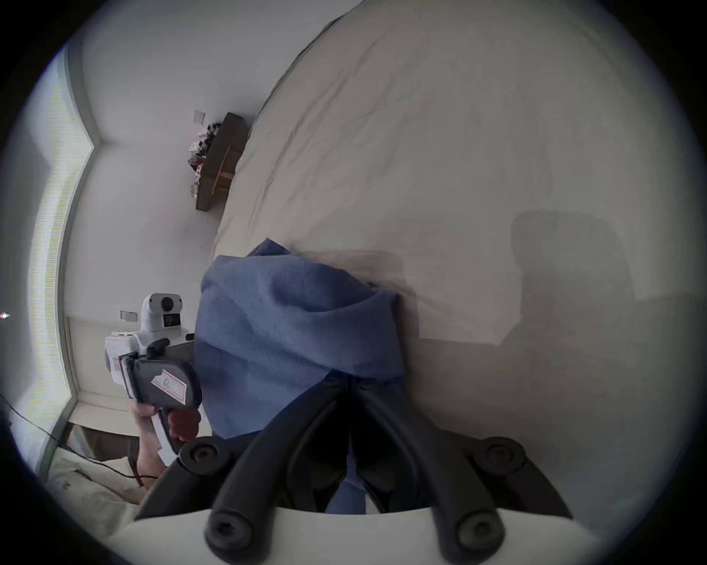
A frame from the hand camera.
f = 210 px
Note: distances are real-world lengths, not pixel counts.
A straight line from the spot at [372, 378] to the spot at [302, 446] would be 0.045 m long.
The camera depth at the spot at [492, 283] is 0.068 m.
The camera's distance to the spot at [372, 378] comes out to 0.088 m.
